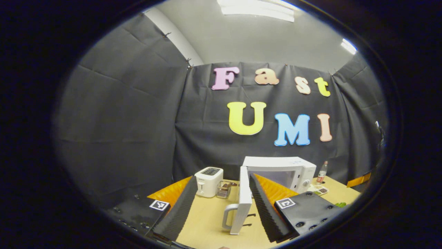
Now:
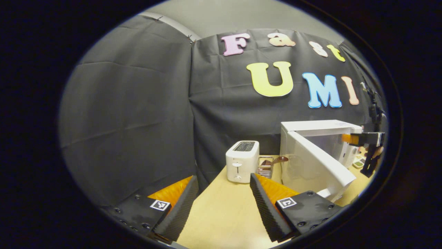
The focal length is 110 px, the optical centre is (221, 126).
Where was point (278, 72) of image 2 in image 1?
[253, 112]
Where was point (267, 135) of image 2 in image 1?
[233, 165]
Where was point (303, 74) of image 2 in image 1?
[276, 115]
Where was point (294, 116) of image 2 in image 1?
[260, 152]
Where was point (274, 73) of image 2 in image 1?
[249, 113]
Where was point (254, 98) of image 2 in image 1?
[227, 133]
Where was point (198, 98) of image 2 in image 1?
[182, 126]
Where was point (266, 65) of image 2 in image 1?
[244, 104]
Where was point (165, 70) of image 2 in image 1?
[160, 96]
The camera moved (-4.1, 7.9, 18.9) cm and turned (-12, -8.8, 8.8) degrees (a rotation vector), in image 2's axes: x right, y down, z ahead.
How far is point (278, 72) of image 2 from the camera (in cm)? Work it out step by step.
Match in image 1: (253, 112)
Lens distortion: too large to triangulate
Depth: about 67.0 cm
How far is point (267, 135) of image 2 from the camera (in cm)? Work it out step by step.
Match in image 1: (233, 165)
Lens distortion: too large to triangulate
Depth: about 73.2 cm
